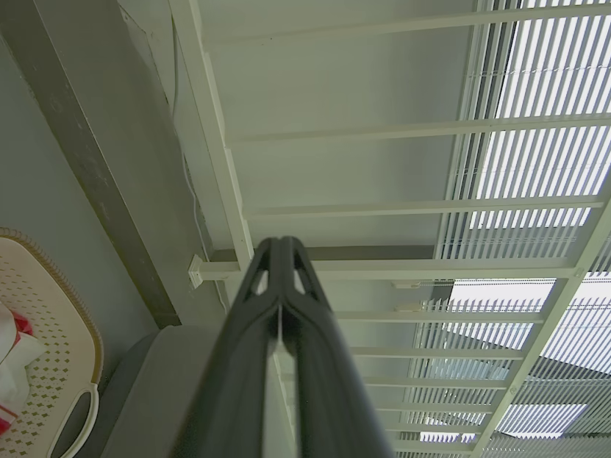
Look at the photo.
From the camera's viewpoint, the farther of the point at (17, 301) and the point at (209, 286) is the point at (209, 286).
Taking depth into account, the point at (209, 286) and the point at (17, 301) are 724mm apart.
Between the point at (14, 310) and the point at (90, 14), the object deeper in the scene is the point at (90, 14).
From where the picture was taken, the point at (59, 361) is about 496mm away.
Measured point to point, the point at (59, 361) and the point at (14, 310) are 100mm apart.
